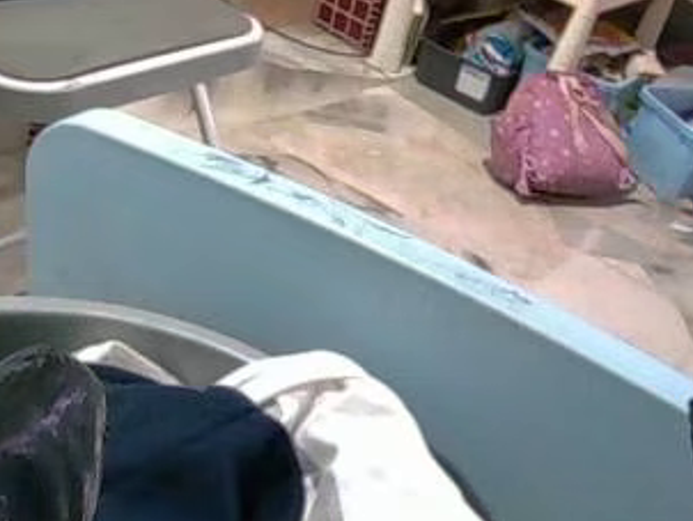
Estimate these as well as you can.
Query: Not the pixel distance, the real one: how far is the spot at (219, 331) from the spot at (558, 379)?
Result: Roughly 17.5 cm in a straight line.
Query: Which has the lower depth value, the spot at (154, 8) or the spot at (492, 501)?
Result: The spot at (492, 501) is nearer.
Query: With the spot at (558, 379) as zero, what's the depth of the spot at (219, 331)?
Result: It's 6.8 cm deeper.
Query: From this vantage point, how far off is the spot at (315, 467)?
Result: Somewhere near 38.5 cm.
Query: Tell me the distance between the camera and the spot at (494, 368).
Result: About 42.1 cm from the camera.
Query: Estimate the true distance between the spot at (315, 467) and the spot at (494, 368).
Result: roughly 9.6 cm
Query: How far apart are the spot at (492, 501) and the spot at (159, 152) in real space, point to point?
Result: Best guess: 23.8 cm.
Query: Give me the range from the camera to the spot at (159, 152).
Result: Around 46.3 cm.
